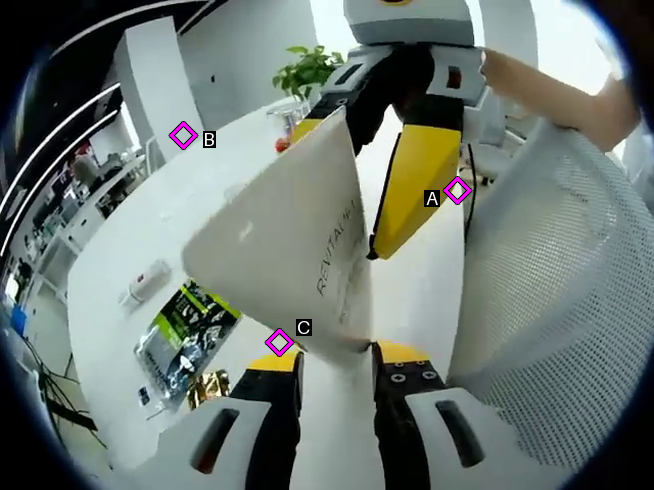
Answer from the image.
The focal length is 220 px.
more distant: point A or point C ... point A
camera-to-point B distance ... 1983 millimeters
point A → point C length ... 351 millimeters
